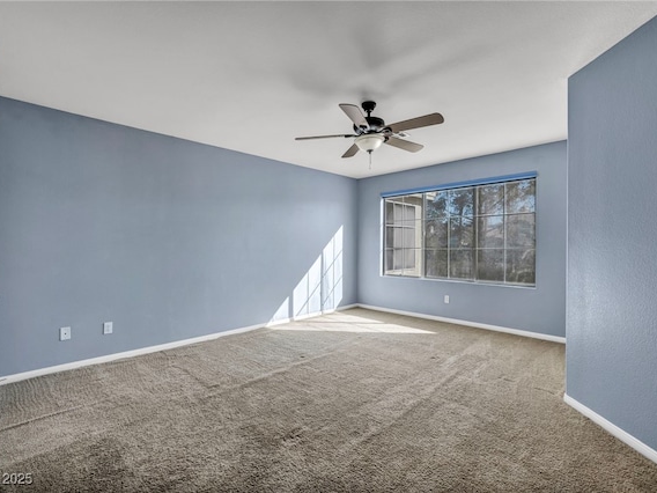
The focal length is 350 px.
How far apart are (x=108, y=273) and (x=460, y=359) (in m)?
3.84

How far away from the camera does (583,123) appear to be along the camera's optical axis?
8.42 ft

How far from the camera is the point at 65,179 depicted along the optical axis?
3453mm

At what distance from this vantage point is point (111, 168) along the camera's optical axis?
374 centimetres

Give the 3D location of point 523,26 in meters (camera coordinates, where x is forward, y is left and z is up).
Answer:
(2.05, -1.16, 1.31)

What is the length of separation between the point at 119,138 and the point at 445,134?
3608 mm

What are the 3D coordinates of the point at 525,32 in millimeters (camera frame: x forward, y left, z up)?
(2118, -1217, 1314)

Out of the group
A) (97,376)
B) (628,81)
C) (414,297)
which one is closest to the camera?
(628,81)

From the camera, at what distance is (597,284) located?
241 centimetres

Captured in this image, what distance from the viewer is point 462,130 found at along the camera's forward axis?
12.7ft

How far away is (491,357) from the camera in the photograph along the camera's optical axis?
12.4 feet

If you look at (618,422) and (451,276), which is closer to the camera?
(618,422)

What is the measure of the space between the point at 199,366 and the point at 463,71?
3556 mm

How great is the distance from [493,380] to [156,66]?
12.5ft

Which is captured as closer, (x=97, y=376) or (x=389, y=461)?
(x=389, y=461)

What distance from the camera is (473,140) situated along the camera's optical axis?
4.26m

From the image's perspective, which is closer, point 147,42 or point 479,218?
point 147,42

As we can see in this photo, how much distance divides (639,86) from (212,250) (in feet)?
14.3

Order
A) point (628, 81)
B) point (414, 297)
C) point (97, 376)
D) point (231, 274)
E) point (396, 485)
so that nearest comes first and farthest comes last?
1. point (396, 485)
2. point (628, 81)
3. point (97, 376)
4. point (231, 274)
5. point (414, 297)

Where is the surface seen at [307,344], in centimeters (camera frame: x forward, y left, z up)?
(432, 26, -121)

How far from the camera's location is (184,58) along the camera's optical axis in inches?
96.9

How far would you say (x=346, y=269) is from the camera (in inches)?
259

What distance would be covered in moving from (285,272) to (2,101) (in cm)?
360
